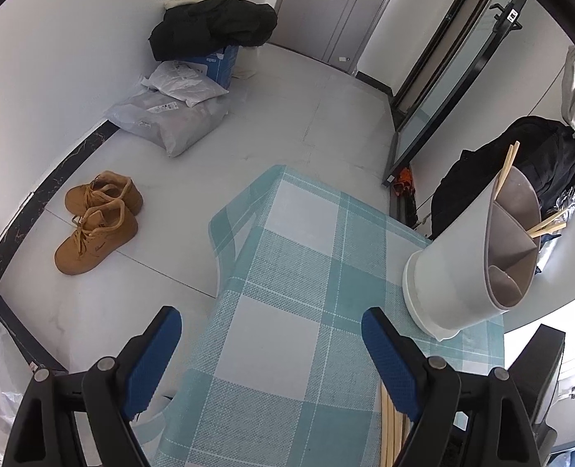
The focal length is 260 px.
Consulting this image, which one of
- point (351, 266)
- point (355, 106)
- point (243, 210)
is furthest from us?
point (355, 106)

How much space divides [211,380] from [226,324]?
1.81 inches

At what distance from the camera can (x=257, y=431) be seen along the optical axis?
0.485ft

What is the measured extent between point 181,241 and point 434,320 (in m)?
0.628

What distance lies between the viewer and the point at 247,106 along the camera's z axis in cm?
111.7

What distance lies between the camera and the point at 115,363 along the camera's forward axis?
6.1cm

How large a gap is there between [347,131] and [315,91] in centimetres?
43.5

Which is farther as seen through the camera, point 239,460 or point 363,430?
point 363,430

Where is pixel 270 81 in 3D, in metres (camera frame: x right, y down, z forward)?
(-0.089, -0.928, 1.353)

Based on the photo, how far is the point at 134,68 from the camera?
2.290 ft

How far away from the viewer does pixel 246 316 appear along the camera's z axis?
0.642ft

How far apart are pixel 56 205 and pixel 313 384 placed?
2.869 feet

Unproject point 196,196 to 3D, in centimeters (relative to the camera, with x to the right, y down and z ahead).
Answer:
(-28.1, -11.6, 75.2)

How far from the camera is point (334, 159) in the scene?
109.1 centimetres

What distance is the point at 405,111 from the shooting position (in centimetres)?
168.3

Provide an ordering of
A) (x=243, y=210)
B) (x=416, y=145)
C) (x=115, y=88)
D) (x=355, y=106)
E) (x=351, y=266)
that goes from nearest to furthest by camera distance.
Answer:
(x=351, y=266)
(x=243, y=210)
(x=115, y=88)
(x=416, y=145)
(x=355, y=106)

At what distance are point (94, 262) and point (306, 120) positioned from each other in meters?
1.111

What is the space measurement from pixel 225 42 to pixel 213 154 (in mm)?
460

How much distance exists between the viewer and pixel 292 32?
1764 mm

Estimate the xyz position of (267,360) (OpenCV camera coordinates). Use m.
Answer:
(-0.015, 0.099, 0.183)

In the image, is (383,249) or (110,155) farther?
(110,155)

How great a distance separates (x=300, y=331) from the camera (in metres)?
0.205

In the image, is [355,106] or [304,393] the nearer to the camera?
[304,393]
